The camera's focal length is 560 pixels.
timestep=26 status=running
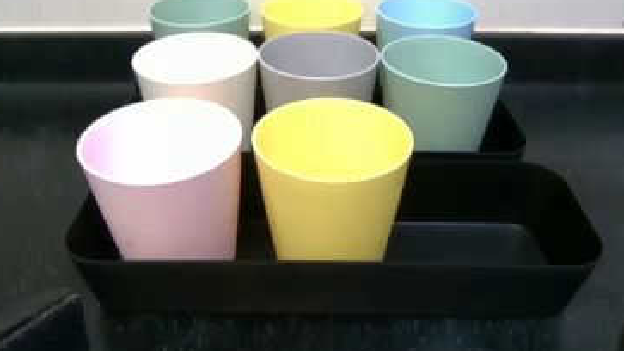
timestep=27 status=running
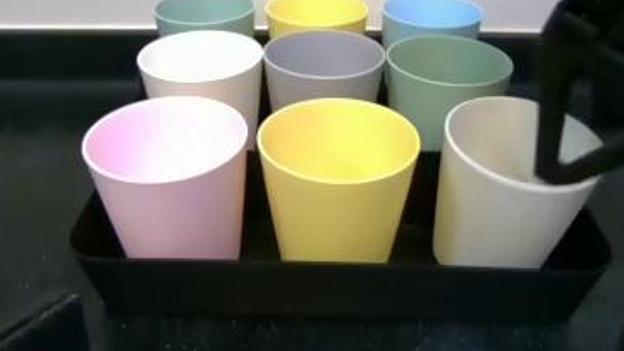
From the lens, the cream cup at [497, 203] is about ten inches away.
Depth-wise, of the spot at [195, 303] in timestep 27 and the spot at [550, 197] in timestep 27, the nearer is the spot at [550, 197] in timestep 27.
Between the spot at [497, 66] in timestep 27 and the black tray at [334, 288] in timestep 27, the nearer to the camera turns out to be the black tray at [334, 288] in timestep 27.
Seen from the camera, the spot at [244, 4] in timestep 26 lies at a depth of sixteen inches.
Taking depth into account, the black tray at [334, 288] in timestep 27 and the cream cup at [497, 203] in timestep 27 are three inches apart.
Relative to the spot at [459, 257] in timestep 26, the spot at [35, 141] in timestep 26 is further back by four inches.
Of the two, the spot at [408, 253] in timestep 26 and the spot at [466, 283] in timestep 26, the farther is the spot at [408, 253] in timestep 26.
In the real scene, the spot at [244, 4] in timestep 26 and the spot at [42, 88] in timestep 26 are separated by eight inches, point to point.
